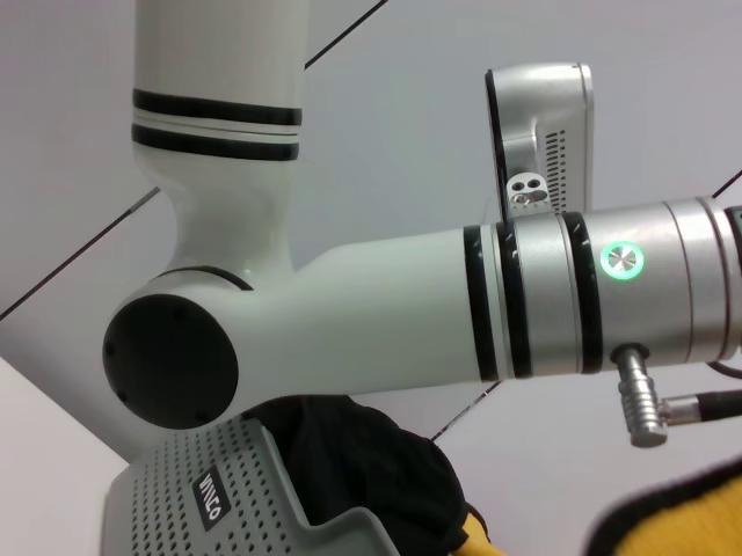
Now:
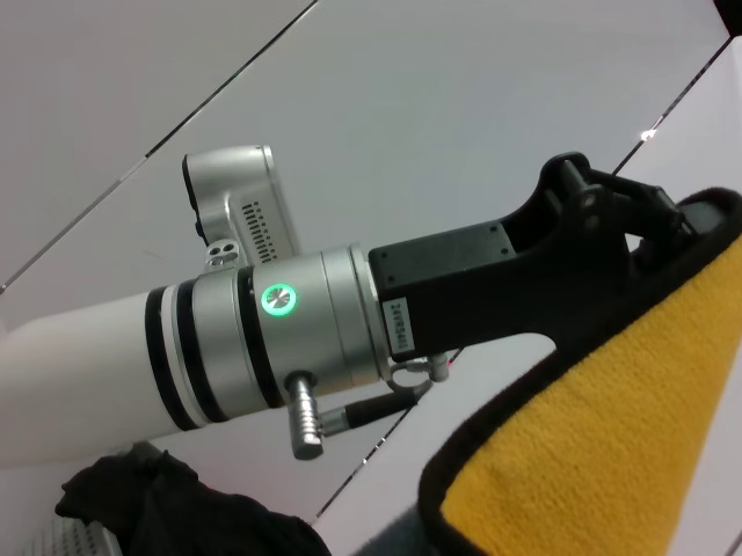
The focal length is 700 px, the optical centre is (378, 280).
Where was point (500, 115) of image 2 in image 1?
[685, 43]
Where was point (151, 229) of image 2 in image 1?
[308, 137]
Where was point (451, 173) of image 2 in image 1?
[620, 103]
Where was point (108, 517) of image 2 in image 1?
[267, 416]
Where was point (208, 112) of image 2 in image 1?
[377, 19]
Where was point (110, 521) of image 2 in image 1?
[269, 421]
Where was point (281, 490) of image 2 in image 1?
[402, 406]
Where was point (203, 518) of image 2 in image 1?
[346, 427]
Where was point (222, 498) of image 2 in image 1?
[360, 411]
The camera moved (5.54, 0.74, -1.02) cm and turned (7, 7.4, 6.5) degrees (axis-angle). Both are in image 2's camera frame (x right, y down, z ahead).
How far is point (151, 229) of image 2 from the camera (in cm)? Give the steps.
In image 1: (308, 137)
Lens distortion: small
With the camera's turn undone = (308, 137) rotated by (-7, -7.4, -6.5) degrees = (206, 236)
Parallax in x = 206 - 151 = 55 px
Pixels from centre = 206 - 378 = -172 px
Depth = (focal length × move right - pixels from centre × move ahead) / parallax = (700 × 5.54 - (-172) × (-1.02)) / 55 = (3878 - 175.44) / 55 = 3702.56 / 55 = 67.3 cm
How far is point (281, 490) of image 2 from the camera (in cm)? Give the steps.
In image 1: (402, 406)
Lens distortion: small
With the camera's turn undone = (402, 406) rotated by (-7, -7.4, -6.5) degrees = (330, 499)
Parallax in x = 330 - 281 = 49 px
Pixels from centre = 330 - 378 = -48 px
Depth = (focal length × move right - pixels from centre × move ahead) / parallax = (700 × 5.54 - (-48) × (-1.02)) / 49 = (3878 - 48.96) / 49 = 3829.04 / 49 = 78.1 cm
